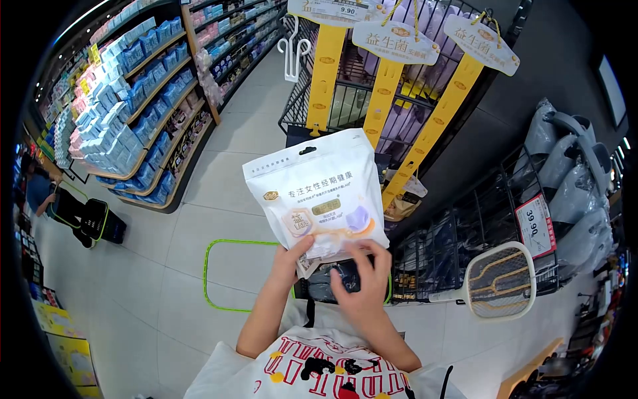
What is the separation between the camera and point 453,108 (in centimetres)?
38.8

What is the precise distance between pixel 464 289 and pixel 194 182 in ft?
6.674

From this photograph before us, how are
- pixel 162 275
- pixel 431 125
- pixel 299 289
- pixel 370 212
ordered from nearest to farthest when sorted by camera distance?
pixel 370 212, pixel 431 125, pixel 299 289, pixel 162 275

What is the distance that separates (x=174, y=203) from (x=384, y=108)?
6.001 ft

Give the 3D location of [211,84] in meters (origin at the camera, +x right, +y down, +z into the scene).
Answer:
(-1.062, -1.069, 1.436)

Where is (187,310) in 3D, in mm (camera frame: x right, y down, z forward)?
(-1008, 797, 1065)

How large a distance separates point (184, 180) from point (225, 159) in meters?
0.447

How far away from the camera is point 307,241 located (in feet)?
1.071

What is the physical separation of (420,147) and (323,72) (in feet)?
1.121

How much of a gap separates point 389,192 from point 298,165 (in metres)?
0.512

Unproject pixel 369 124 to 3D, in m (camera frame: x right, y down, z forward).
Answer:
(0.106, -0.191, 0.479)

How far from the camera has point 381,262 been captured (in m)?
0.299

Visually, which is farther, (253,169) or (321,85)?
(321,85)

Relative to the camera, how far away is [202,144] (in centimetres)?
174.5

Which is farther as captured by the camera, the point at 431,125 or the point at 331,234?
the point at 431,125

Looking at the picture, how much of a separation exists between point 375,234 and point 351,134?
0.171 meters

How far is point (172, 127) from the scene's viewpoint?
1280 millimetres

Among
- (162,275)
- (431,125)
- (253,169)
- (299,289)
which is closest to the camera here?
(253,169)

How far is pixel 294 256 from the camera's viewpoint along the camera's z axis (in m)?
0.327

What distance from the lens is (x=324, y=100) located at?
433 mm

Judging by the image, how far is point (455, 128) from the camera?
43.8cm

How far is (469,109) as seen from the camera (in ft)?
1.215

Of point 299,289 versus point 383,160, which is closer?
point 383,160
